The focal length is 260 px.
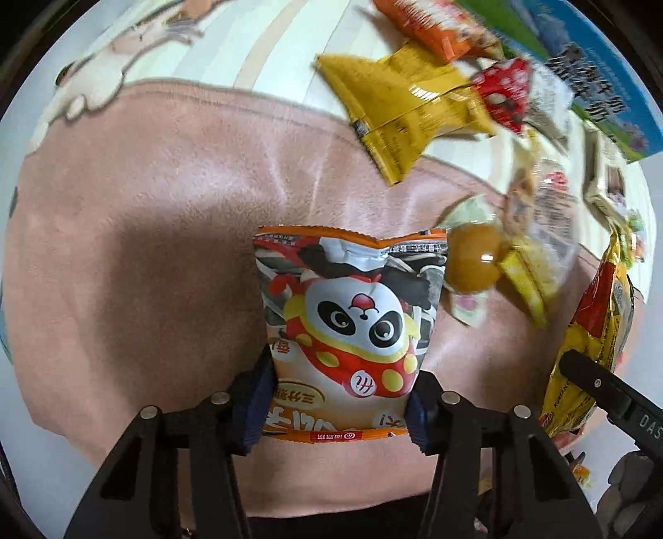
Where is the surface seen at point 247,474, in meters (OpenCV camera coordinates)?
(-0.056, 0.129, 0.123)

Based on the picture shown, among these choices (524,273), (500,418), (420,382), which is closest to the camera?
(500,418)

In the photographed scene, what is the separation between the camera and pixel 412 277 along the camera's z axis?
3.00 inches

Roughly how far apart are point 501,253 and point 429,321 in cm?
7.8

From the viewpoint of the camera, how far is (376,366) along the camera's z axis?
8.0 cm

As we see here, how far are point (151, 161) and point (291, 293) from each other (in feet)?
0.306

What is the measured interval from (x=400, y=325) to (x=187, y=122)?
0.126 metres

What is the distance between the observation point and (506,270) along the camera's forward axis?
121 millimetres

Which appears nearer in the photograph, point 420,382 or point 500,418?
point 500,418

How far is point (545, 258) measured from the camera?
0.118 metres

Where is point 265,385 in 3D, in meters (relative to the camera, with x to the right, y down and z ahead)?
(-0.025, 0.039, 0.084)

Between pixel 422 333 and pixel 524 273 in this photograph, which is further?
pixel 524 273

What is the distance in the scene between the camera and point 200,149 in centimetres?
9.2

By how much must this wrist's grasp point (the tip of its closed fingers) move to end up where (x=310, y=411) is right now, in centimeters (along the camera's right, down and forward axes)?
(-0.9, 1.6, -4.4)

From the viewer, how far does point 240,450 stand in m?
0.060

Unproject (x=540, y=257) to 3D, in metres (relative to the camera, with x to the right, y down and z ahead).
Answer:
(0.129, -0.013, 0.119)

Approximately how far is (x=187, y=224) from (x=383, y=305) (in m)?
0.089

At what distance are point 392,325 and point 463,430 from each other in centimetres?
4.1

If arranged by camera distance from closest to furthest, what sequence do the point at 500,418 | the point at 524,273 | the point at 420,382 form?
the point at 500,418 < the point at 420,382 < the point at 524,273

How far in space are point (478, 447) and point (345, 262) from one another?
0.068 meters

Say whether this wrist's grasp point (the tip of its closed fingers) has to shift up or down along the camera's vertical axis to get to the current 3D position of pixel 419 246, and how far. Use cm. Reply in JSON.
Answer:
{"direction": "up", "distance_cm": 4.5}

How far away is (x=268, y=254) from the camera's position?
81 millimetres

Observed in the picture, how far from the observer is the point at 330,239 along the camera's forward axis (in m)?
0.076

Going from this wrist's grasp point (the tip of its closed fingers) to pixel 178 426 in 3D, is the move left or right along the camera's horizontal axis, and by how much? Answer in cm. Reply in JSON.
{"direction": "left", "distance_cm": 5.0}

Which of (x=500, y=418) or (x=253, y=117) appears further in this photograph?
(x=253, y=117)

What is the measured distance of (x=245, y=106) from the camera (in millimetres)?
93

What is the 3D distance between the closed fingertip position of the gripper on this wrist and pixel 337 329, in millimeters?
54
